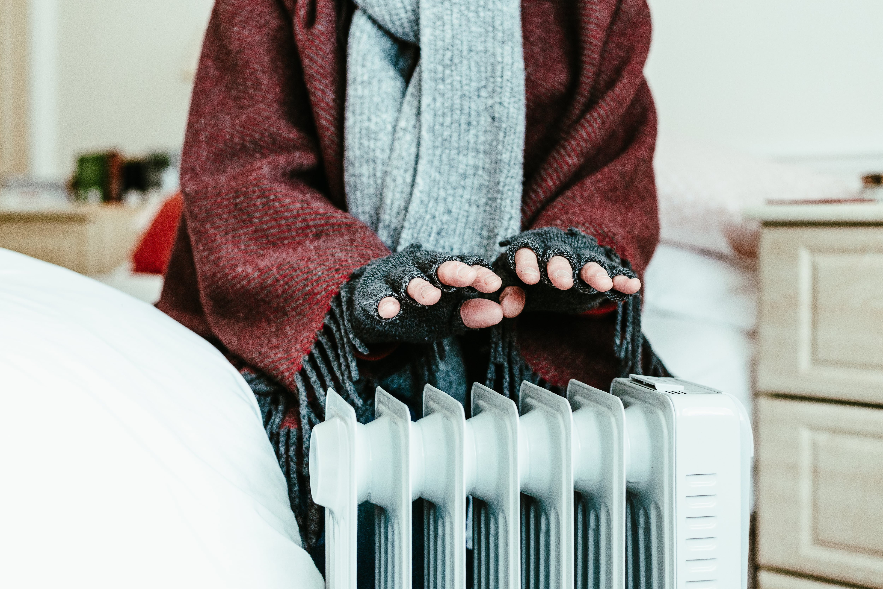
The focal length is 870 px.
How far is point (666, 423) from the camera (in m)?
0.637
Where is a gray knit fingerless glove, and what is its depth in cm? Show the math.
Position in the image: (397, 288)
Edge pixels: (344, 307), (489, 267)
Size in the image = √((489 - 344)² + (307 - 267)²) = 150 px
True size ≈ 11.7 cm
Depth = focal length × true size / size in the image = 870 × 11.7 / 150 = 67.9 cm
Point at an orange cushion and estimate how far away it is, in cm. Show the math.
Position in the image: (159, 238)
Edge pixels: (145, 271), (180, 192)
Size in the image = √((180 - 145)² + (271 - 192)²) = 86 px
True size ≈ 16.6 cm
Depth = focal length × true size / size in the image = 870 × 16.6 / 86 = 167.9 cm
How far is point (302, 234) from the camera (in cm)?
76.7
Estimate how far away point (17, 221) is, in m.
2.120
